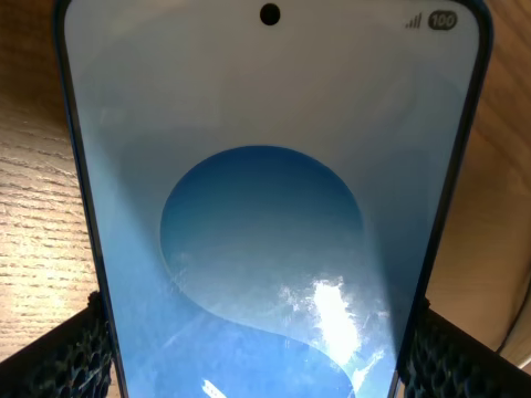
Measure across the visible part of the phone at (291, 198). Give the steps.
Physical span ≈ 7.7 cm
Endpoints: (83, 198), (449, 198)
Apparent span = 449 - 83 = 366 px
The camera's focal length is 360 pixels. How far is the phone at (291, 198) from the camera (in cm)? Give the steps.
Distance = focal length · physical span / apparent span = 360 · 7.7 / 366 = 7.6 cm
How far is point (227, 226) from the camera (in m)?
0.078
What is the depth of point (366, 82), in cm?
6.7
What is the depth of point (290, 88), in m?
0.068
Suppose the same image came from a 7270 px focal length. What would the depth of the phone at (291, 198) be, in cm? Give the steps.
Distance = focal length · physical span / apparent span = 7270 · 7.7 / 366 = 152.9 cm
